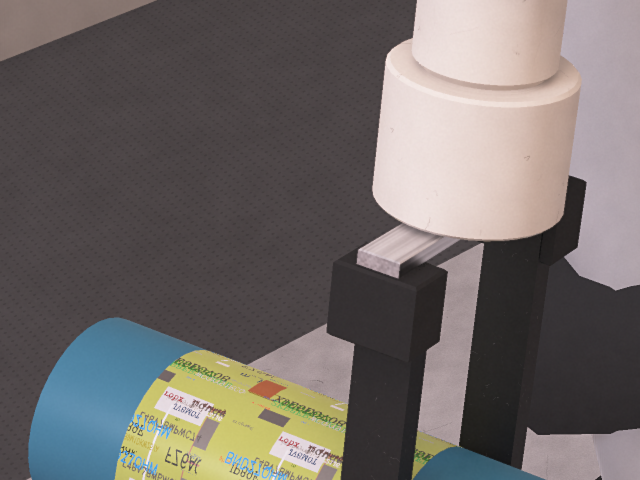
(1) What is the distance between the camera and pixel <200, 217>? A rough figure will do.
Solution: 3.5 m
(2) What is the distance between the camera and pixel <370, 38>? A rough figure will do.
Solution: 3.8 m
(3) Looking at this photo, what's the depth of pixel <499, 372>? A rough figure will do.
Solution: 1.0 m
